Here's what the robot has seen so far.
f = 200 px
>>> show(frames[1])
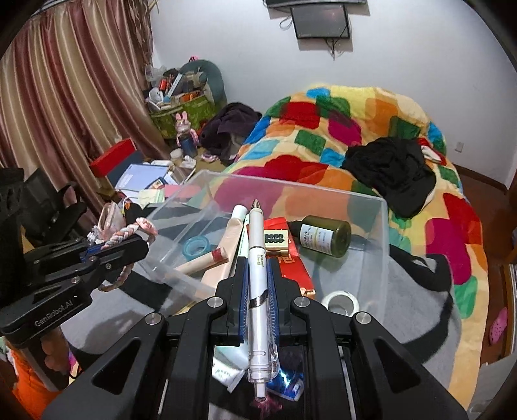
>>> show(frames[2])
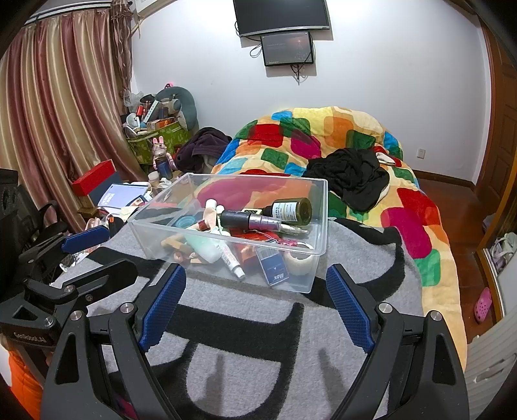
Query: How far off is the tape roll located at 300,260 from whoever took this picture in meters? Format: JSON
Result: {"estimate_m": 0.182}
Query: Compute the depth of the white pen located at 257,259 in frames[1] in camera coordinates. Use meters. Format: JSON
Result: {"estimate_m": 0.118}
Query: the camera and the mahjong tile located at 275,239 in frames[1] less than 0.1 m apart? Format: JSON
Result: {"estimate": false}
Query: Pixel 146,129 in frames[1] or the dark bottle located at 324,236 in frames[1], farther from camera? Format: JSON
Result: {"estimate": "pixel 146,129 in frames[1]"}
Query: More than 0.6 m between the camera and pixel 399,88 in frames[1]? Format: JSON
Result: {"estimate": true}
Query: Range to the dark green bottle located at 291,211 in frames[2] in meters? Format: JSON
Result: {"estimate_m": 0.278}
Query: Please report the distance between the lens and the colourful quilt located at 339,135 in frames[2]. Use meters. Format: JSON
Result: {"estimate_m": 0.764}
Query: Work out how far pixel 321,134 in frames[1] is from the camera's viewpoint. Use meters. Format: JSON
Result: {"estimate_m": 0.635}
